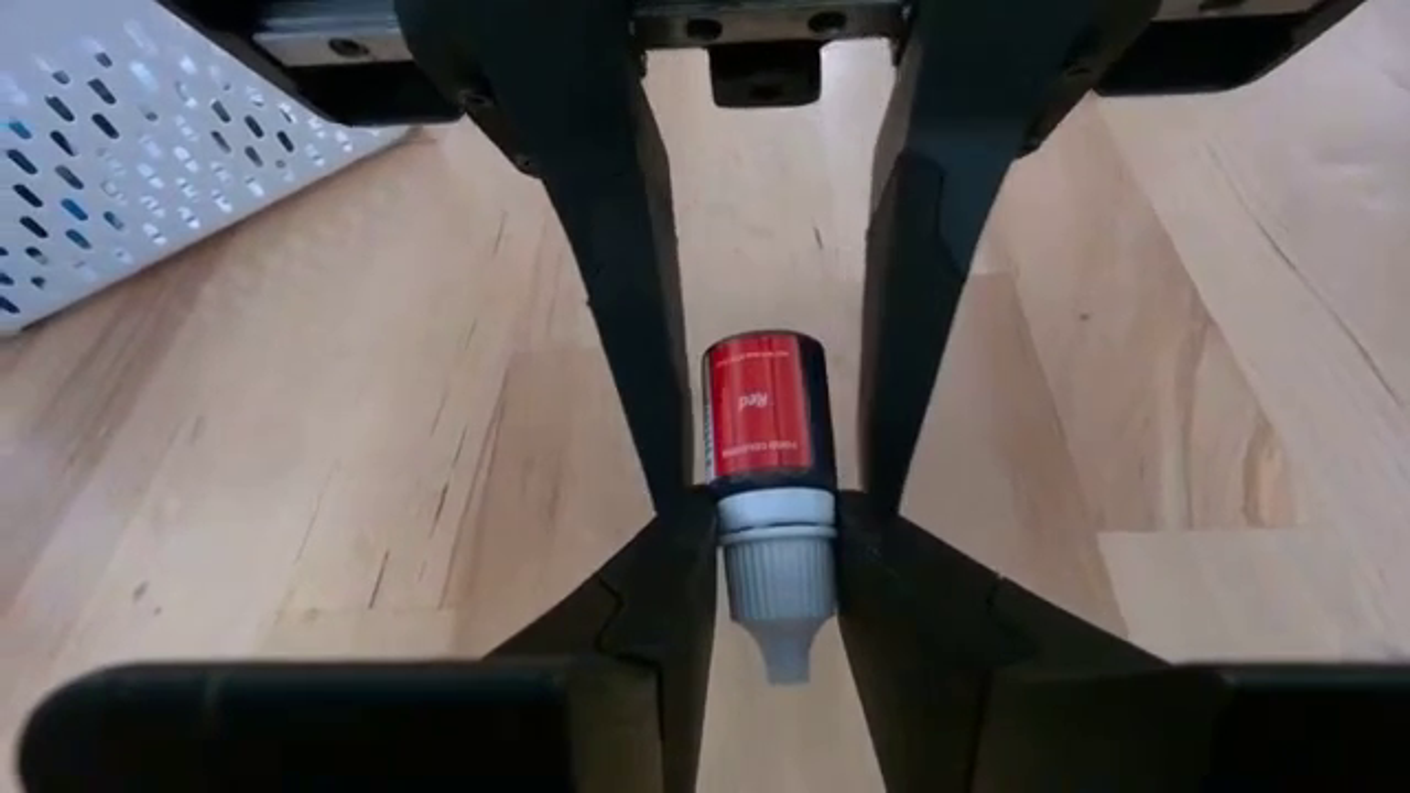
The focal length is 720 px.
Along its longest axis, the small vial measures 5 cm.
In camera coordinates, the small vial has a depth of 10 cm.
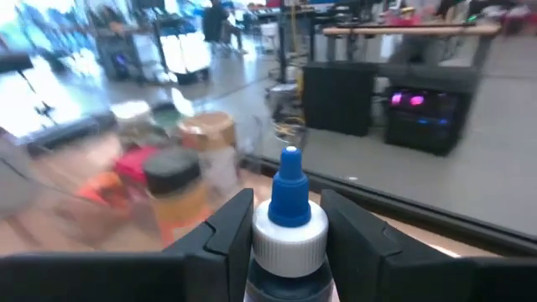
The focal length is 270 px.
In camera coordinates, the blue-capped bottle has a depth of 9 cm.
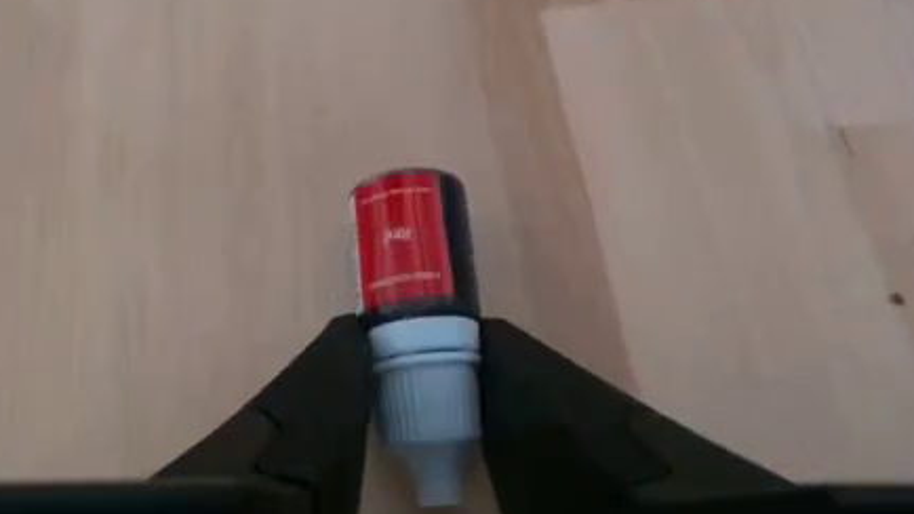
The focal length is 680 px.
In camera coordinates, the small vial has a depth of 10 cm.
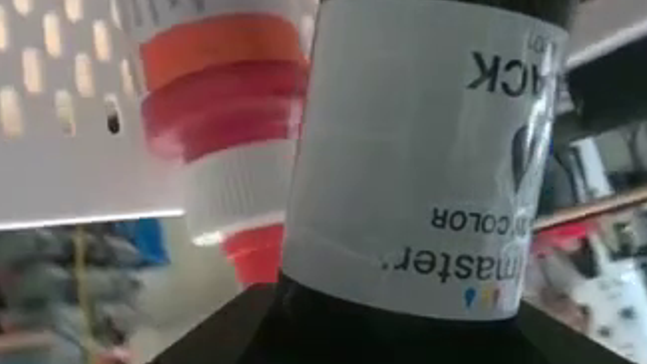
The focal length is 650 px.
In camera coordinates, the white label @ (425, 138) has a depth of 8 cm.
